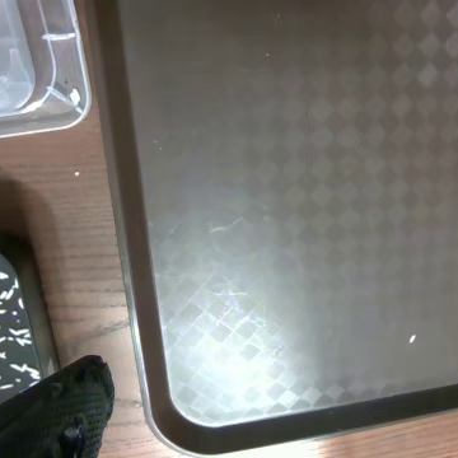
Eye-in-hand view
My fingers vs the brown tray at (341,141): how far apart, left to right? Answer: Right: 3.5 cm
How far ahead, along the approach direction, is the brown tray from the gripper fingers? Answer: 18.5 cm
